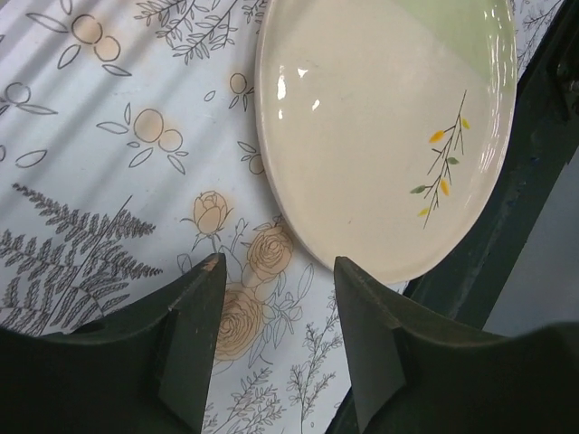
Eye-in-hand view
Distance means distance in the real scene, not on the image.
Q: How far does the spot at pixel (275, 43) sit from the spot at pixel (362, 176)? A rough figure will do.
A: Approx. 8 cm
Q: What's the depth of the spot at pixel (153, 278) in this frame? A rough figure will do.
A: Approx. 15 cm
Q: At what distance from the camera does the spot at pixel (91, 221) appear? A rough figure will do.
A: Approx. 13 cm
